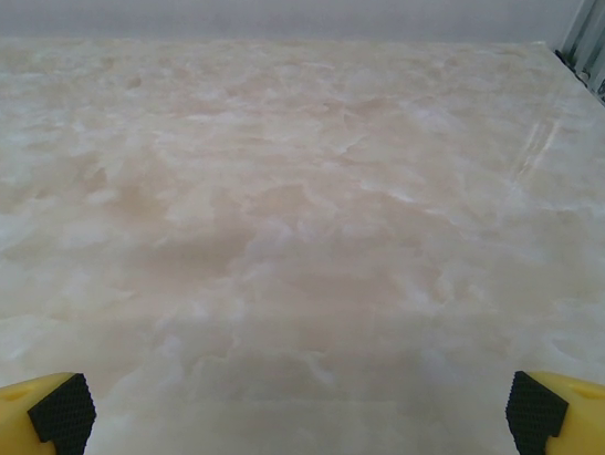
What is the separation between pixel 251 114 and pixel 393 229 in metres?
0.14

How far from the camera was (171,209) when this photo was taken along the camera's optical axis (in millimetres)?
247

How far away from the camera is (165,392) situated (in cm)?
17.5

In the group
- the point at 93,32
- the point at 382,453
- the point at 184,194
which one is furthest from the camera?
the point at 93,32

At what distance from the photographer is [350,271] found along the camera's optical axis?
0.22 m

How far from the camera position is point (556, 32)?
436 millimetres

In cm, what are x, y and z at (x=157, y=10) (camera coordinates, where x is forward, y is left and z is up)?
(40.7, 13.7, 20.4)

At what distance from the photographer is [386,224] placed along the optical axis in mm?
246

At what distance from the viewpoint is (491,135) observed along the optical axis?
31.1 cm

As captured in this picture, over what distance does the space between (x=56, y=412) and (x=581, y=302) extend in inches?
8.94

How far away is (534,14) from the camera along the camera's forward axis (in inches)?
16.71

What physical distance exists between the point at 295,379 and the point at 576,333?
13.3 centimetres

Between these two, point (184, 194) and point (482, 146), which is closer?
point (184, 194)

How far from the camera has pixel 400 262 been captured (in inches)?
8.92

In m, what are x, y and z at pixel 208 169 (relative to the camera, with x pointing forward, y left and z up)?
(0.273, 0.059, 0.036)

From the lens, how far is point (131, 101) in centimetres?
32.4

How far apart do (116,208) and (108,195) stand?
0.043 feet

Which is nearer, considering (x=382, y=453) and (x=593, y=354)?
(x=382, y=453)

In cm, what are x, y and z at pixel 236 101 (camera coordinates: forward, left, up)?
(33.0, 5.0, 9.6)

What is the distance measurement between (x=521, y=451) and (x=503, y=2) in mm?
444

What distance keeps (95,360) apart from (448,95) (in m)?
0.31

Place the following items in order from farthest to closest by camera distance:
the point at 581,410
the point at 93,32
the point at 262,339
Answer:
the point at 93,32 → the point at 262,339 → the point at 581,410

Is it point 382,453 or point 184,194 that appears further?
point 184,194
